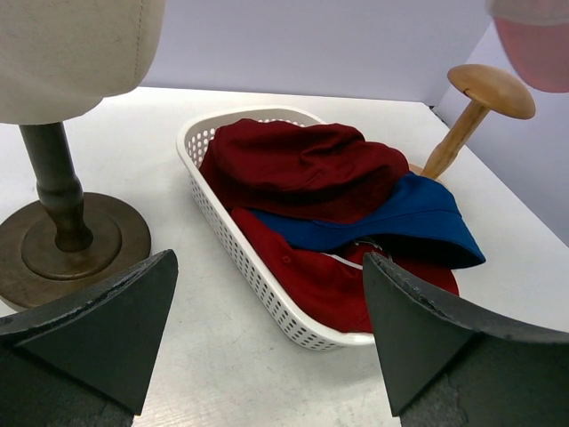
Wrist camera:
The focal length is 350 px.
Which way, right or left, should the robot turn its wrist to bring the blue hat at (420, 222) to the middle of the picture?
right
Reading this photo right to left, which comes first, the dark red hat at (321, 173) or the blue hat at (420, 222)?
the blue hat
